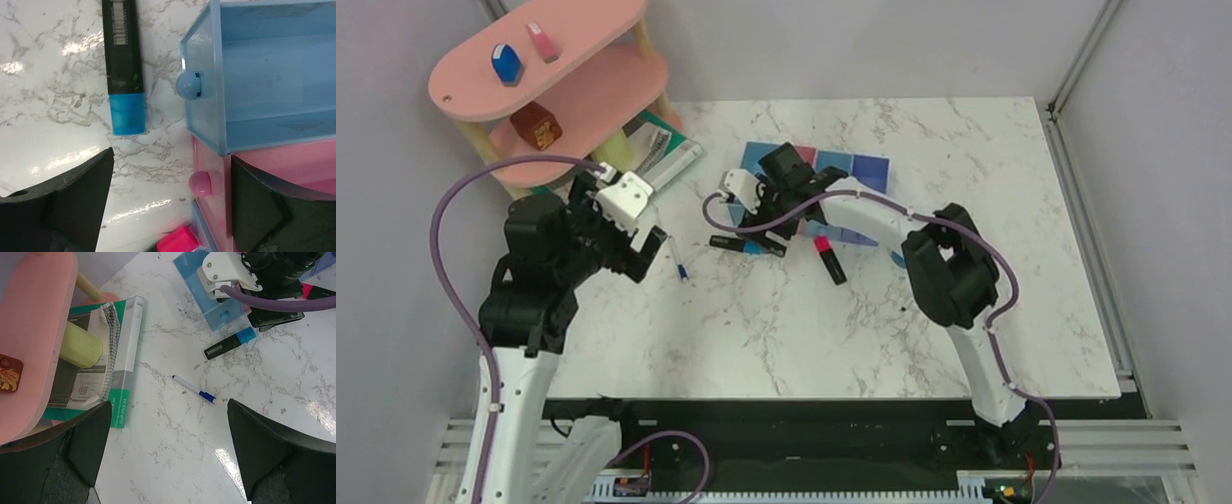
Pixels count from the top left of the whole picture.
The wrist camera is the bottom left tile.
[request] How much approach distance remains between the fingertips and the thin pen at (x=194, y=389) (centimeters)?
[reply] In the pointing direction, the distance still to close between the jaws and the thin pen at (x=194, y=389) is 17.5 centimetres.
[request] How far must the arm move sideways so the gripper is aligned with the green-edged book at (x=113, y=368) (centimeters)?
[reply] The left/right gap between the gripper fingers and the green-edged book at (x=113, y=368) measures 12.9 centimetres left.
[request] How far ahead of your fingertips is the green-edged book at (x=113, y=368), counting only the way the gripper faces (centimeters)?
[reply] The along-axis distance from the fingertips to the green-edged book at (x=113, y=368) works out to 23.8 centimetres.
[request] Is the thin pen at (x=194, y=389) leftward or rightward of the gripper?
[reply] Relative to the end effector, the thin pen at (x=194, y=389) falls on the right.
